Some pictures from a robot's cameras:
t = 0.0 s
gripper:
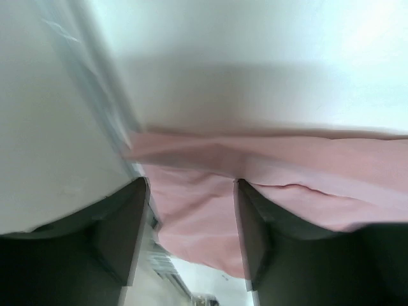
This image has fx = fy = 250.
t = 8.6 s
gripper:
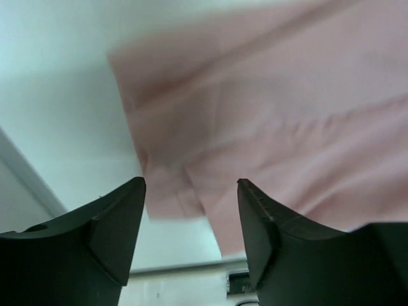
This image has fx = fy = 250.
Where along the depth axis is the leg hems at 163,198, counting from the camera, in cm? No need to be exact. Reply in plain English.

From the viewpoint of this photo, the leg hems at 163,198 are 24 cm away.

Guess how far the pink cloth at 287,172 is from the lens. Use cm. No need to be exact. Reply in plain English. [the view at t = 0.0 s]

Looking through the camera, the pink cloth at 287,172 is about 15 cm away.

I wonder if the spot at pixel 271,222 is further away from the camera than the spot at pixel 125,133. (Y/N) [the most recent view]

N.

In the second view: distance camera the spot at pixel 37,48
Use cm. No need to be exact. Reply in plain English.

The spot at pixel 37,48 lies at roughly 14 cm from the camera.

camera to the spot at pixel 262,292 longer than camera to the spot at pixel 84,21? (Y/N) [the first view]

N.

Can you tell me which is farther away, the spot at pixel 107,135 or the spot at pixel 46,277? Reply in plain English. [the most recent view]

Of the spot at pixel 107,135 and the spot at pixel 46,277, the camera is farther from the spot at pixel 107,135.

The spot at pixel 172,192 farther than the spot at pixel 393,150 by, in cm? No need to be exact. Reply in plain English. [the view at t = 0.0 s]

Compared with the spot at pixel 393,150, the spot at pixel 172,192 is farther from the lens by 6 cm.

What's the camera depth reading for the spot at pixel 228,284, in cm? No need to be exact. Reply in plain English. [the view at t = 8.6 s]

Relative to the camera, the spot at pixel 228,284 sits at a depth of 40 cm.

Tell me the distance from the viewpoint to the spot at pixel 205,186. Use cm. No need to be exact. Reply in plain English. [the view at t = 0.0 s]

Measured from the camera, the spot at pixel 205,186 is 18 cm away.

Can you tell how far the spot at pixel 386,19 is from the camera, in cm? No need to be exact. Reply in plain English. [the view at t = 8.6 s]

The photo places the spot at pixel 386,19 at a depth of 14 cm.

